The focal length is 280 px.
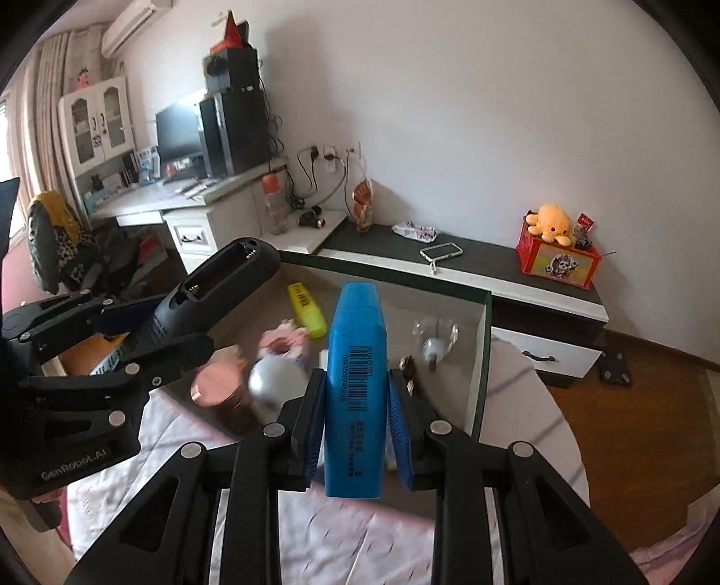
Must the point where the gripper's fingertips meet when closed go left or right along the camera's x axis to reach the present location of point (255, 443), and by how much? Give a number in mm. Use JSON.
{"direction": "left", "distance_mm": 29}

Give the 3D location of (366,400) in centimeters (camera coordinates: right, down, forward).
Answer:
(0.5, 3.5, 10.1)

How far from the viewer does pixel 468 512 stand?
0.04 meters

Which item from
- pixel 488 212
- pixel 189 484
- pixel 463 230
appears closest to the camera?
pixel 189 484

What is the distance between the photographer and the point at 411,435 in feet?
0.24

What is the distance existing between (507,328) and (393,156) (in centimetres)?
80.6

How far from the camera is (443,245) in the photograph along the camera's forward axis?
106.1cm

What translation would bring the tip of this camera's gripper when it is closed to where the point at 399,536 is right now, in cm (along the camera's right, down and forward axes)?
(3.3, 13.2, 2.2)

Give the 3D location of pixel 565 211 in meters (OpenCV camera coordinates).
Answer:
(0.886, -0.405, 0.860)

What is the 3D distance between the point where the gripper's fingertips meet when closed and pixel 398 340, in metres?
0.17

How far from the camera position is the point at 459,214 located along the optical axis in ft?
3.52

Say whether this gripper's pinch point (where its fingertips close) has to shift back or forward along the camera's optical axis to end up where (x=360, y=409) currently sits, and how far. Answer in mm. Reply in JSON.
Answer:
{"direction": "back", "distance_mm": 30}

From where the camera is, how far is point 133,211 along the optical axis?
37.99 inches

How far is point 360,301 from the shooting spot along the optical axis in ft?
0.43

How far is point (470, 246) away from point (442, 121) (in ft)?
1.73

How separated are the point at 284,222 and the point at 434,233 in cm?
63.0

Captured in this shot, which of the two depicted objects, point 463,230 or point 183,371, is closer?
point 183,371

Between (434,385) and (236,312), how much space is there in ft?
0.76

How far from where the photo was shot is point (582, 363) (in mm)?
836

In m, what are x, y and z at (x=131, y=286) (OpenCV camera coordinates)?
(-1.668, -0.165, 1.587)

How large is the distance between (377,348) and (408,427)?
0.04 meters

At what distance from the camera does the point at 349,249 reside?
1070 mm

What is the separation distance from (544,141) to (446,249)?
62.7 cm

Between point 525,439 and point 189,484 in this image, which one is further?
point 525,439

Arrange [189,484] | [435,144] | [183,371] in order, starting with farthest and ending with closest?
[435,144], [183,371], [189,484]

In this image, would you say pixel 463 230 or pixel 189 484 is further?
pixel 463 230

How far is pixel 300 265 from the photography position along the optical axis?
352 millimetres
